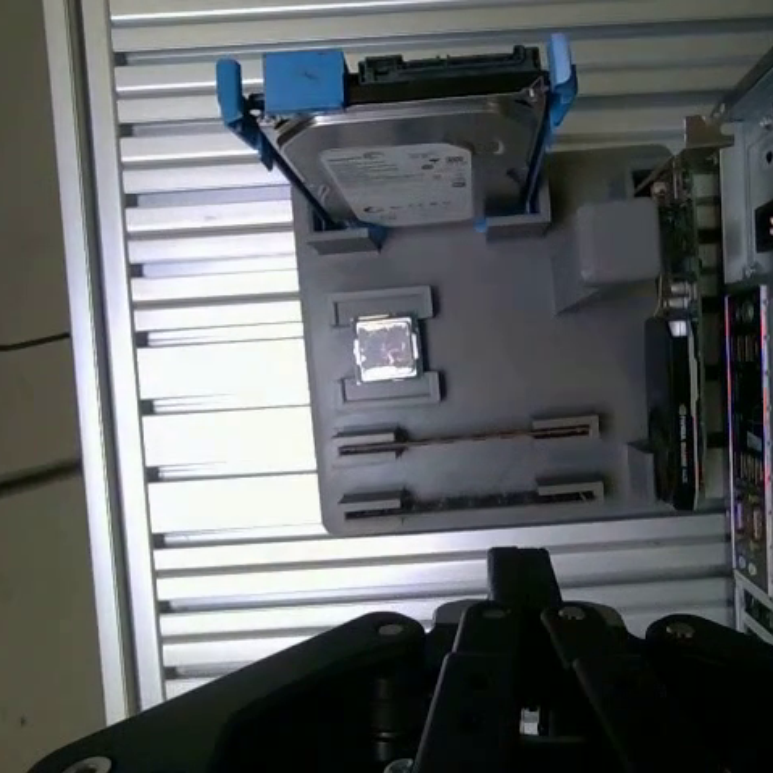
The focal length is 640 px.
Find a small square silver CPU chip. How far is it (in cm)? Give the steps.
Location: (384, 339)
Edge pixels: (354, 349), (418, 349)
Span in the image = 418 - 354 = 64 px
True span: about 3.5 cm
Depth = focal length * true span / span in the image = 640 * 3.5 / 64 = 35.0 cm
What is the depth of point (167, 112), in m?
0.358
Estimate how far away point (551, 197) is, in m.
0.354
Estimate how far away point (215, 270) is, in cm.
36.2
